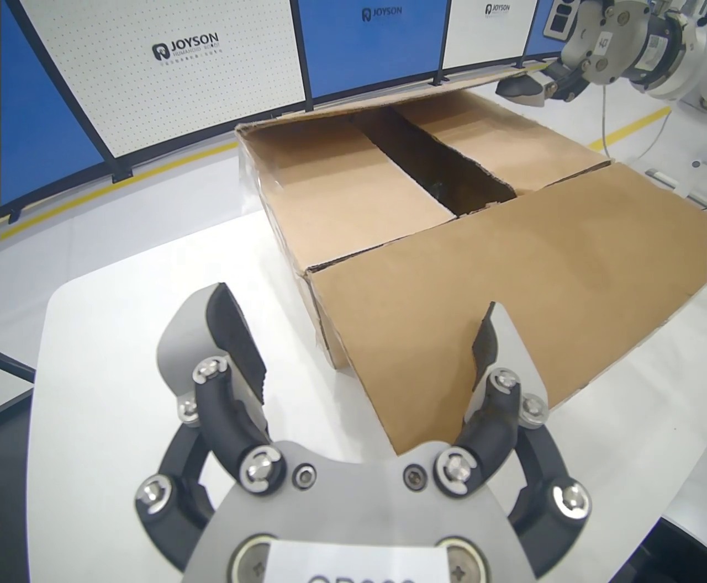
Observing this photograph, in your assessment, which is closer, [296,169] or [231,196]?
[296,169]

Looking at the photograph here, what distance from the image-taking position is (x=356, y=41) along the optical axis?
197.7 cm

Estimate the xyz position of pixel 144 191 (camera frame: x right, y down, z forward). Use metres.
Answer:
(-1.346, -0.624, 1.577)

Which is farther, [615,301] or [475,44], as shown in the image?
[475,44]

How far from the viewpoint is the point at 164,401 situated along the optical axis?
27.4 cm

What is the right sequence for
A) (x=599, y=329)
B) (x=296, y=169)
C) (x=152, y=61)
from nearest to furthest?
(x=599, y=329) < (x=296, y=169) < (x=152, y=61)

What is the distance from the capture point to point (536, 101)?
25.2cm

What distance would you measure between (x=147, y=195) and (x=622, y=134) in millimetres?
3619

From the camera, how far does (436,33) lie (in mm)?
2235

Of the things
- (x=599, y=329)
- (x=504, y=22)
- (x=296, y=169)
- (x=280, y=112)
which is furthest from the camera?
(x=504, y=22)

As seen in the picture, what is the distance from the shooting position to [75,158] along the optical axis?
4.877ft

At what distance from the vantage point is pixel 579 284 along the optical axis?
14.4 centimetres

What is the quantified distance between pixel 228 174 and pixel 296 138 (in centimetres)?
171.6

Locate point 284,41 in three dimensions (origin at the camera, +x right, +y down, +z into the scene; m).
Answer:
(-0.532, -1.748, 1.741)

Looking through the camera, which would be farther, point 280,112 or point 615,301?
point 280,112

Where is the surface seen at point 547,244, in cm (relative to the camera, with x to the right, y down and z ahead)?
(11.6, -2.9, 15.9)

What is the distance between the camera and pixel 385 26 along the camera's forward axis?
2.000m

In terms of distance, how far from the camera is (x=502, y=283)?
5.68 inches

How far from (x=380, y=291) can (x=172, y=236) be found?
1.578 metres

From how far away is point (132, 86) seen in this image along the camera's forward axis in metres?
1.450

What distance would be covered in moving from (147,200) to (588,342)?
6.748 ft

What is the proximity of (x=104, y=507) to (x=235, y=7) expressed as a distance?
2.383 metres

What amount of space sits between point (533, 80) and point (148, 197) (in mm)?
1985
